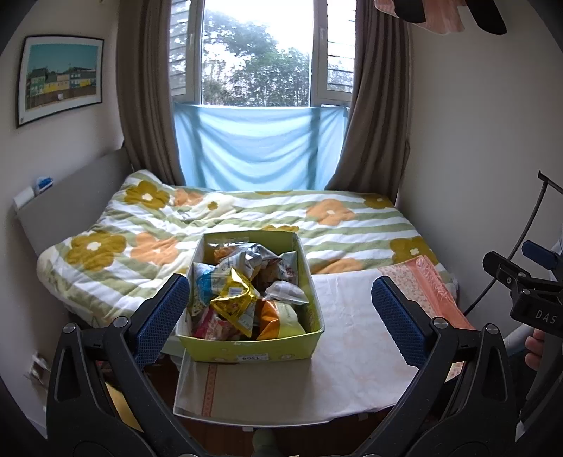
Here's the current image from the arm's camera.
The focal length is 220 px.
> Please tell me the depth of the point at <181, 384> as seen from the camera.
30.9 cm
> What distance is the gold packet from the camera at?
33.5 cm
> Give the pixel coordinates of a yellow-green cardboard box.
<246, 347>
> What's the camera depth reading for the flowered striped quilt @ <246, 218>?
129.3 cm
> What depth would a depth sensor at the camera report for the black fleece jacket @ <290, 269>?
I don't see the black fleece jacket anywhere in the frame.
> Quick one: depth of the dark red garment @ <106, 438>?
There isn't a dark red garment in this view.
